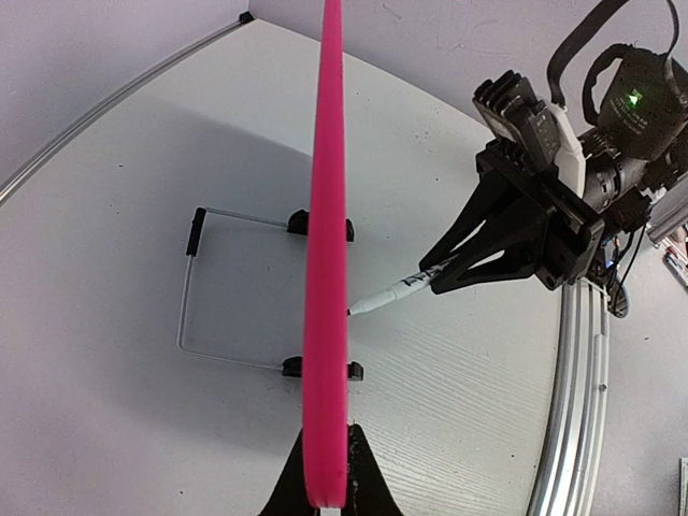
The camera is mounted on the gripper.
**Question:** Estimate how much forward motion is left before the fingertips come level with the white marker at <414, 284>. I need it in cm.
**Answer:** Still 12.7 cm.

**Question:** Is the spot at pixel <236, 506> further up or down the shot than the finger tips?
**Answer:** The spot at pixel <236, 506> is further down in the shot.

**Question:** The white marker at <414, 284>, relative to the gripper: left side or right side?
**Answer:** Right, that's it.

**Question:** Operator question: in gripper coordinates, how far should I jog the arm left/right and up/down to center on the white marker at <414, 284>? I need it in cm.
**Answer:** The gripper should go 4.8 cm to the right and 2.5 cm down.

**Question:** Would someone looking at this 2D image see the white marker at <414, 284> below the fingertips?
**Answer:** No.

